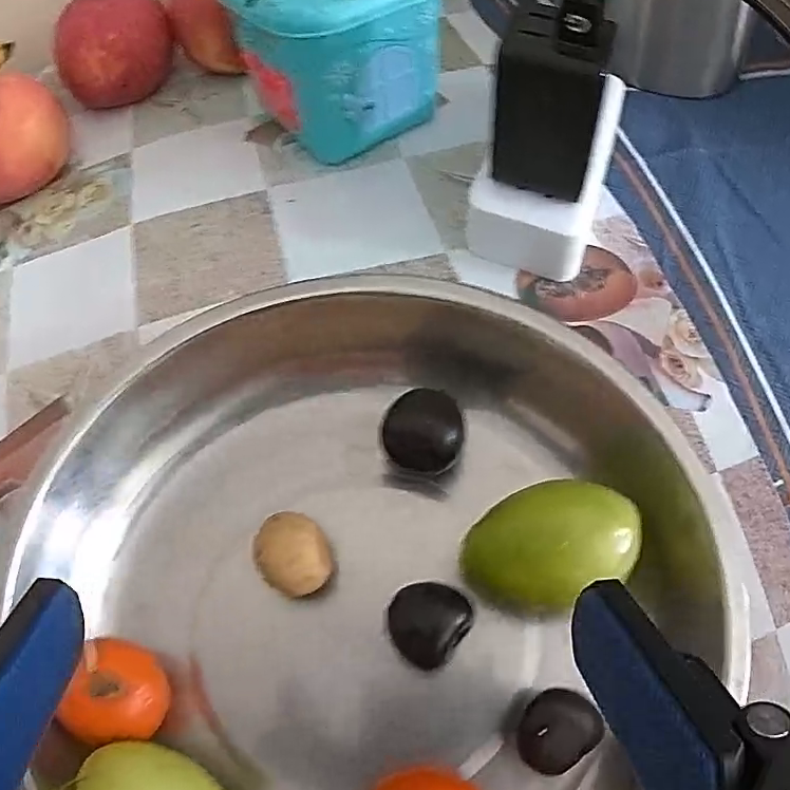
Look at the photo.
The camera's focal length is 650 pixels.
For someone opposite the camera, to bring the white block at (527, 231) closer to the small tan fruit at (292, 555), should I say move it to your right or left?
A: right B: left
A

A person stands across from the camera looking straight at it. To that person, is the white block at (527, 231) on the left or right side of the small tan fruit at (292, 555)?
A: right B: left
B

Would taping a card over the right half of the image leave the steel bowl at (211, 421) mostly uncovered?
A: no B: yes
B

